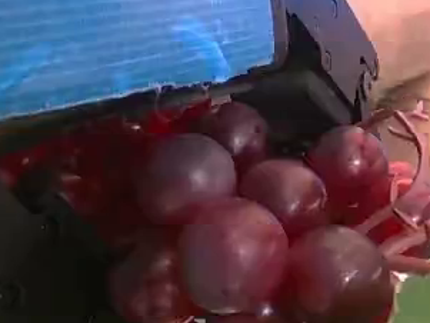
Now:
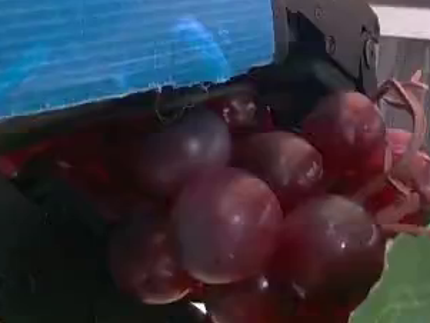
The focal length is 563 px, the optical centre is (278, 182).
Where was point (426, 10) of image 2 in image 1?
out of view
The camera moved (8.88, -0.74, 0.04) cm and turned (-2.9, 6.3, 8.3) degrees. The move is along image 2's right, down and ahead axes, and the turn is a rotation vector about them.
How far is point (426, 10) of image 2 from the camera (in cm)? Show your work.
Same point in image 1: out of view, so can't triangulate
Depth by eye ≈ 111.3 cm
